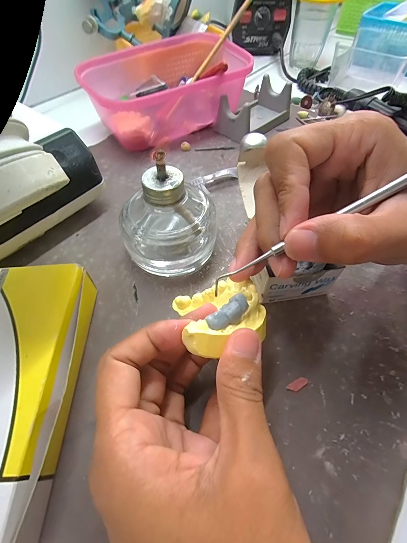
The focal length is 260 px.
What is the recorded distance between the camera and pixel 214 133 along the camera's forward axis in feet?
1.121

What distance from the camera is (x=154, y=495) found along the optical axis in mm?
85

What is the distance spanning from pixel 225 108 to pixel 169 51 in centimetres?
12.5

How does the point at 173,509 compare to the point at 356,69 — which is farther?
the point at 356,69

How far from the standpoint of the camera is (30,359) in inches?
5.63

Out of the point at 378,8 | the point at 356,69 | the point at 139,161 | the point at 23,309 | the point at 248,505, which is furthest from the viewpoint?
the point at 378,8

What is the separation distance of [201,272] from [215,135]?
21.4cm

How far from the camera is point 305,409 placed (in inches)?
6.24

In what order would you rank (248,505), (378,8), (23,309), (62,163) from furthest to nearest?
(378,8)
(62,163)
(23,309)
(248,505)

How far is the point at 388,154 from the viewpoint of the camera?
0.119 meters

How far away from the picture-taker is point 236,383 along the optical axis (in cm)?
10.8

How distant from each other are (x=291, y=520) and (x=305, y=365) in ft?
0.337

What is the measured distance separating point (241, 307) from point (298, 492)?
0.100m

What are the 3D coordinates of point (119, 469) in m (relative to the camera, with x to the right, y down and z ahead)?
(-0.028, 0.067, 0.090)

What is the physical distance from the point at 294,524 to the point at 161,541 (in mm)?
40

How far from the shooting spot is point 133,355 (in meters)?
0.123

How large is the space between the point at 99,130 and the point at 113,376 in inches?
14.01

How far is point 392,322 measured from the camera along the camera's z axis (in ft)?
0.622

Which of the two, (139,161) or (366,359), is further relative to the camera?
(139,161)

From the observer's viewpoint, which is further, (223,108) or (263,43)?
(263,43)

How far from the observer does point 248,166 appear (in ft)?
0.705

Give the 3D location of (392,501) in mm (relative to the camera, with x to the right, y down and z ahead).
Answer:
(95, 116, 133)

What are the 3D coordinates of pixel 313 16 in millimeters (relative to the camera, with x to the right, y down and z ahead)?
(179, -415, 431)
